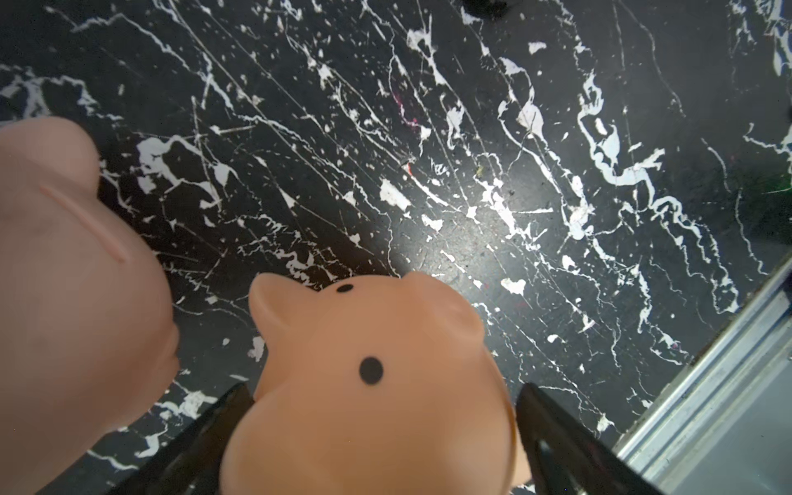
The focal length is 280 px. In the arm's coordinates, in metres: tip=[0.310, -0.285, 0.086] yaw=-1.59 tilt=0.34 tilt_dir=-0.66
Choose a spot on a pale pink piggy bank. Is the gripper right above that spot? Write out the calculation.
Pale pink piggy bank: at (64, 279)
Spot straight below the gripper: (387, 399)
Error right in the image ≈ -0.092 m
Error up in the image ≈ 0.044 m
Image right, in the arm's axes = (cos(yaw), sin(yaw)) = (cos(-1.59), sin(-1.59)) = (-0.019, -1.000)
Image up, in the arm's axes = (-sin(yaw), cos(yaw)) = (1.000, -0.019)
Move = error right · image right + error up · image up = -0.092 · (-0.019, -1.000) + 0.044 · (1.000, -0.019) = (0.046, 0.091) m
Target = tip + move = (0.310, -0.285) + (0.046, 0.091) = (0.356, -0.194) m
Distance to move = √(0.046² + 0.091²) = 0.102 m
Lined up (within 0.02 m)? 0.102 ≥ 0.02, so no
